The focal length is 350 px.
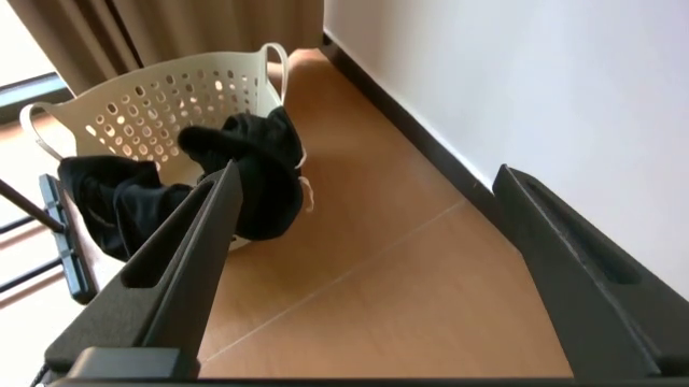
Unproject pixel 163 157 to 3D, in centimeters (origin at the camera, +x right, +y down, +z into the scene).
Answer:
(-47.9, -9.9, 91.7)

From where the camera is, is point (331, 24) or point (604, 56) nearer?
point (604, 56)

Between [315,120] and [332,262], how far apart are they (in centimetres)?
50.1

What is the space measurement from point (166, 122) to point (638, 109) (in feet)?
3.23

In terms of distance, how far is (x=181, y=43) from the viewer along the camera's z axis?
38.11 inches

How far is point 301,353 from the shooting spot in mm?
759

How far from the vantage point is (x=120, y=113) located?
0.76m

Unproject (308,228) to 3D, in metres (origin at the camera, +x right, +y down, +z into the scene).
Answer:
(-0.094, 0.090, 0.937)

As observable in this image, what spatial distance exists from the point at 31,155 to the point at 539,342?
1463 millimetres

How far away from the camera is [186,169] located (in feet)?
3.20

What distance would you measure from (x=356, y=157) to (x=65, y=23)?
31.97 inches

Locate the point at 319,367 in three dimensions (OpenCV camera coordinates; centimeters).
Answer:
(-5.3, 36.9, 74.3)

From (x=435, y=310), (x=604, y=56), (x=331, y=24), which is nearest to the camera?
(x=604, y=56)

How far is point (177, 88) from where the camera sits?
83.3cm

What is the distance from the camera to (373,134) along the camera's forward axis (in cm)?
113.7

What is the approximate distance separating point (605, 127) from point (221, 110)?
859 millimetres

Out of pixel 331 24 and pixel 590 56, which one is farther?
pixel 331 24

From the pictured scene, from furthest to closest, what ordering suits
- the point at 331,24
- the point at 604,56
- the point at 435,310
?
the point at 331,24 → the point at 435,310 → the point at 604,56

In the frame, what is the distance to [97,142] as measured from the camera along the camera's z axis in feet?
2.35

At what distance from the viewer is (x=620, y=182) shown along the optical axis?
0.65 meters

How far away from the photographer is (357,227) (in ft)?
3.11

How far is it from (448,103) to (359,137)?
305 millimetres
